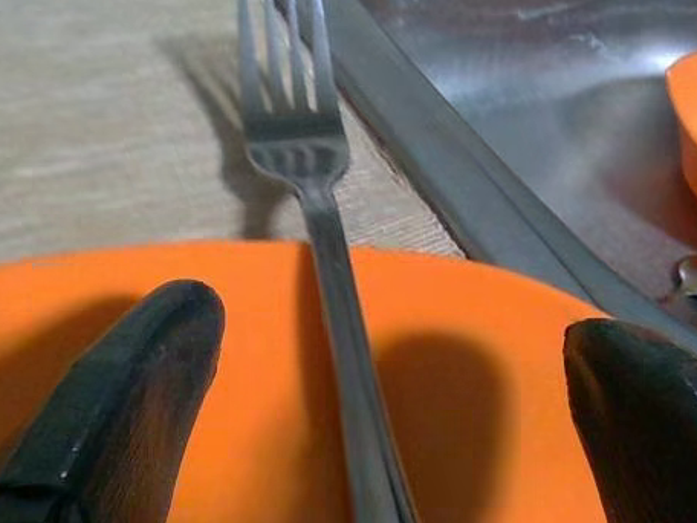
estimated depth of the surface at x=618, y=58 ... 52 cm.
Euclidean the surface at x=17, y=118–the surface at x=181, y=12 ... 7 cm.
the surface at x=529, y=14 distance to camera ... 48 cm.
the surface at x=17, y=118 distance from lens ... 17 cm.
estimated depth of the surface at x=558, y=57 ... 50 cm.
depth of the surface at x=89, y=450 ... 6 cm.
